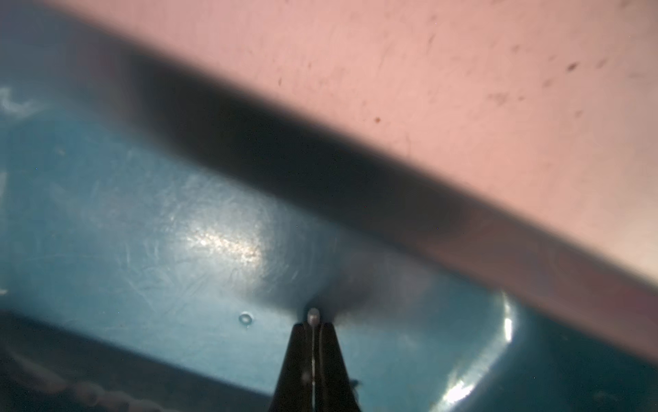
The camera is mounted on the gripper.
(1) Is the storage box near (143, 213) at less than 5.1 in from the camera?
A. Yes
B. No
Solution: A
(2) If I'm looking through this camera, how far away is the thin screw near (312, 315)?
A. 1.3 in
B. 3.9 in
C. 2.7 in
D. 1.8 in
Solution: B
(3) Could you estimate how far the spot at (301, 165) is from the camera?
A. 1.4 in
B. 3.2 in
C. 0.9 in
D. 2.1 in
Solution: B
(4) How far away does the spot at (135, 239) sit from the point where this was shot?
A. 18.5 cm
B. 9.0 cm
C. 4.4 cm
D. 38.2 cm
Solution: B
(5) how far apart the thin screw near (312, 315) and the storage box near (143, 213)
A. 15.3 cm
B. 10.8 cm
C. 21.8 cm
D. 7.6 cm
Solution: D
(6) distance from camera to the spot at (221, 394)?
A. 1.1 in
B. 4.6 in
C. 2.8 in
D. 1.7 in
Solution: B
